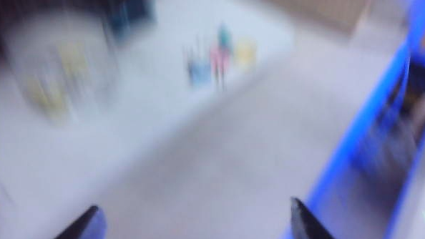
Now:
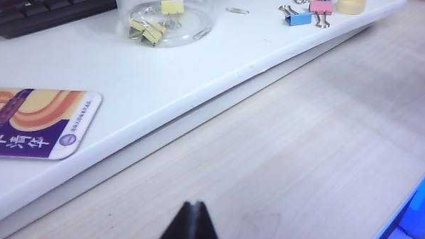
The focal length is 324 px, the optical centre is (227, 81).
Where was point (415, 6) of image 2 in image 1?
[303, 37]
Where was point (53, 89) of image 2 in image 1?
out of view
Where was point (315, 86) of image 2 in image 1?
[216, 133]
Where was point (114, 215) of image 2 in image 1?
out of view
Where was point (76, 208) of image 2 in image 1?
out of view
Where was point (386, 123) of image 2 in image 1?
[269, 168]
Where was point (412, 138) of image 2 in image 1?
[287, 181]
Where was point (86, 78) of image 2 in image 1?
out of view
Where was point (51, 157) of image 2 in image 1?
out of view
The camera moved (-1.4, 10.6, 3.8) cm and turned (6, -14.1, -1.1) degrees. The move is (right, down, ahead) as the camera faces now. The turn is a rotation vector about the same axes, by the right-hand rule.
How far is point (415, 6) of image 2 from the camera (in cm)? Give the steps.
In image 1: (303, 37)
Lens distortion: small
Corrected for the turn = (303, 37) rotated by (-6, 14.1, 1.1) degrees = (394, 71)
Shift in y = 71 − 6 = 65 px
Pixels from centre = 71 − 81 = -10 px
Depth = (focal length × move down − pixels from centre × move ahead) ÷ shift = (324 × 10.6 − (-10) × 3.8) ÷ 65 = (3434.4 − (-38)) ÷ 65 = 3472.4 ÷ 65 = 53.4 cm
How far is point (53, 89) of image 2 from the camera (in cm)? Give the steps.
In image 1: out of view, so can't triangulate
Depth by eye ≈ 27.1 cm
